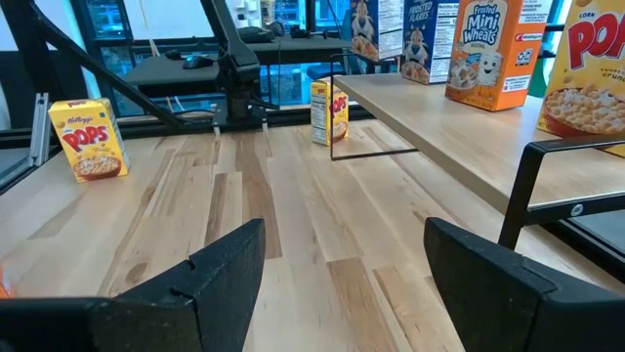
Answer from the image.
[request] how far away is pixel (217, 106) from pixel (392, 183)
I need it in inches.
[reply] 20.9 in
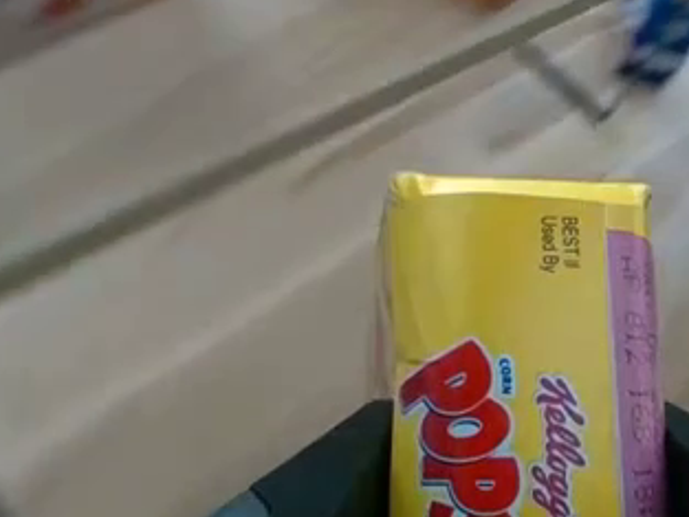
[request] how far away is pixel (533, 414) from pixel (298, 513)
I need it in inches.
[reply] 1.1 in
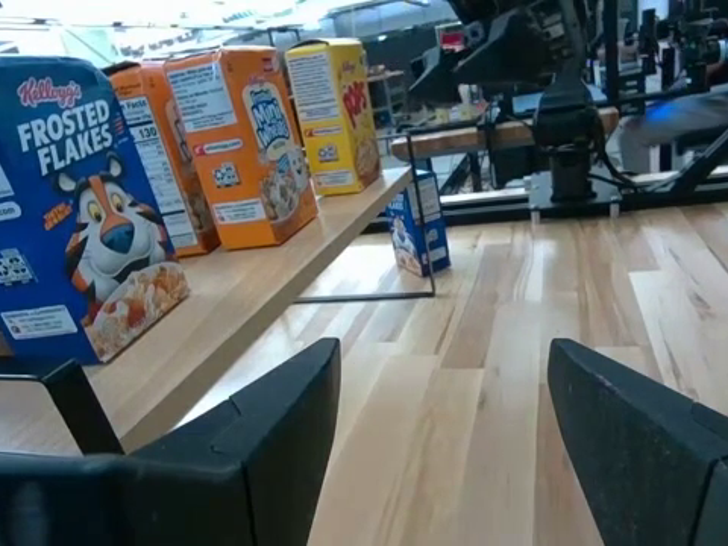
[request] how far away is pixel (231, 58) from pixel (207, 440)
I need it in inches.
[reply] 11.1 in
